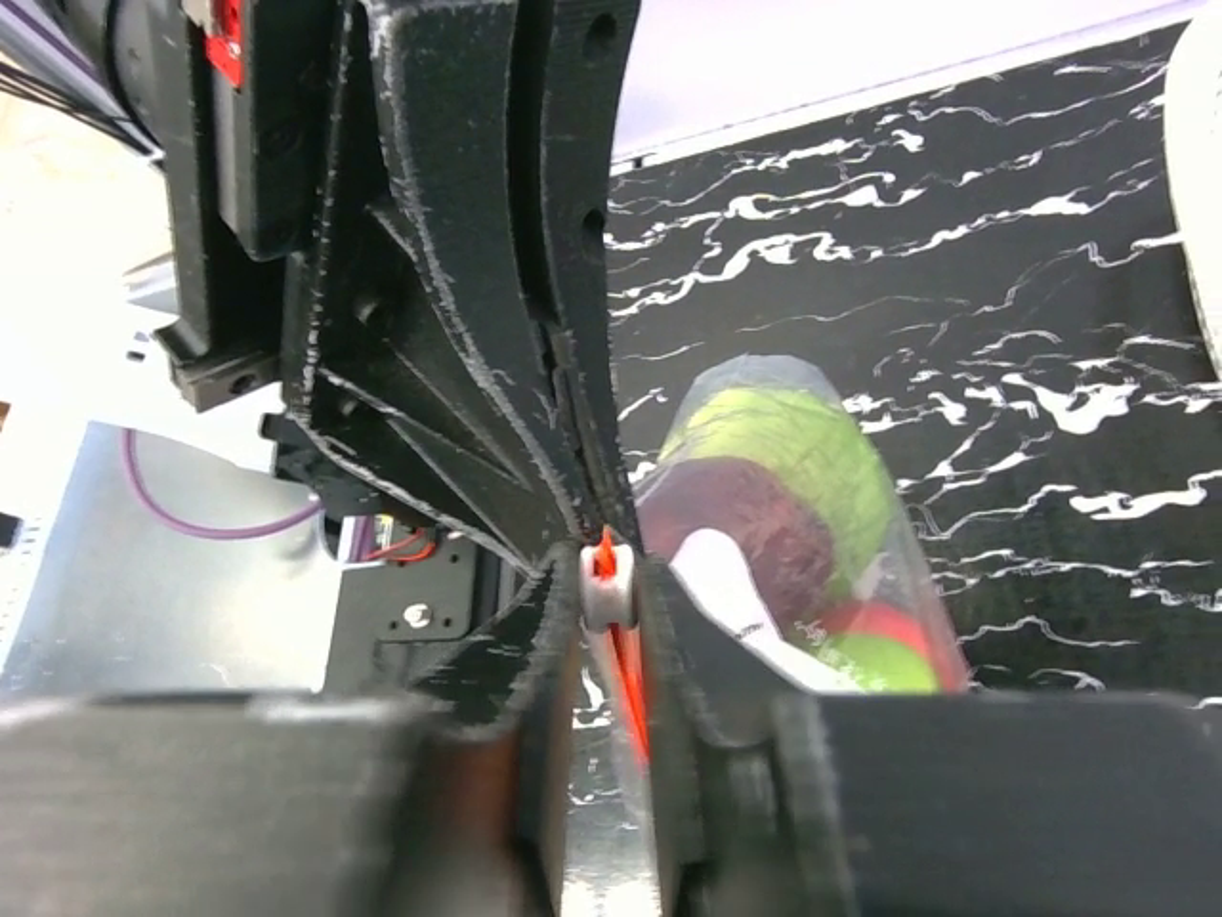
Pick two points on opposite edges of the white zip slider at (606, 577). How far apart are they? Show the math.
True span: about 1.9 cm
Edges: (605, 532), (609, 625)
Span in pixels = sqrt((609 - 605)^2 + (625 - 532)^2) = 93 px
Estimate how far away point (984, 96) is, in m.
0.463
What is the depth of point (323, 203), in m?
0.117
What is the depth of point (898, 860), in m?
0.029
